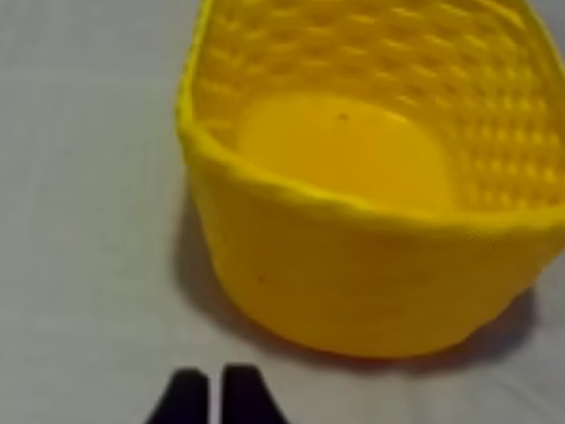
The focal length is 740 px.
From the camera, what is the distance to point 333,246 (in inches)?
9.98

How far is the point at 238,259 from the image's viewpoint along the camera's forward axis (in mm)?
283

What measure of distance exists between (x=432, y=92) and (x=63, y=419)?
0.929 ft

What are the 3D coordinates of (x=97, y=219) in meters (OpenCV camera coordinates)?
(-0.089, 0.004, 0.350)

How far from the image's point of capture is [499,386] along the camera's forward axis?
32.0 centimetres

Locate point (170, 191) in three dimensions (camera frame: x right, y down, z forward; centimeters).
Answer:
(-5.7, -1.1, 37.2)

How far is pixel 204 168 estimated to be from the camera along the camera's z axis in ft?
0.840

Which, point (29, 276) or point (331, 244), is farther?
point (29, 276)

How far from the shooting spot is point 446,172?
1.369ft

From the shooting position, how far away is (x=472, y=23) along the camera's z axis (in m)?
0.404

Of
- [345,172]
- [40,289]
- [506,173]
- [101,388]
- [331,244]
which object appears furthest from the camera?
[345,172]

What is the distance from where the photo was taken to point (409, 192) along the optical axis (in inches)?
15.79

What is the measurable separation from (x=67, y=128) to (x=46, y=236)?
0.266ft

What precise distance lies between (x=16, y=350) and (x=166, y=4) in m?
0.293

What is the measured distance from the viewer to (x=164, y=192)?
0.371 meters

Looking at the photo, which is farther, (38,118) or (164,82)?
(164,82)

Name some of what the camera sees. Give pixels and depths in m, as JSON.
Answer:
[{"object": "basket", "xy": [392, 147], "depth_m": 0.428}]

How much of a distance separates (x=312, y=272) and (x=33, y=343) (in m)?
0.122
